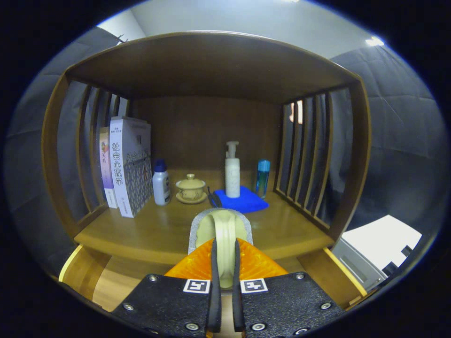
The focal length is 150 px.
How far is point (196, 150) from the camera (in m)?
0.483
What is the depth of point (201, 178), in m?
0.506
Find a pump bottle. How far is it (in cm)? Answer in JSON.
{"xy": [232, 171], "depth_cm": 42.7}
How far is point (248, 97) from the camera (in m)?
0.435
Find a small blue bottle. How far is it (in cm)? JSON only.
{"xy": [263, 177], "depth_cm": 43.3}
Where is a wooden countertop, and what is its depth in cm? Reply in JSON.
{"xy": [145, 230], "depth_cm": 26.9}
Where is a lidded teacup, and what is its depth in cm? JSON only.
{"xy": [190, 188], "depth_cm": 37.9}
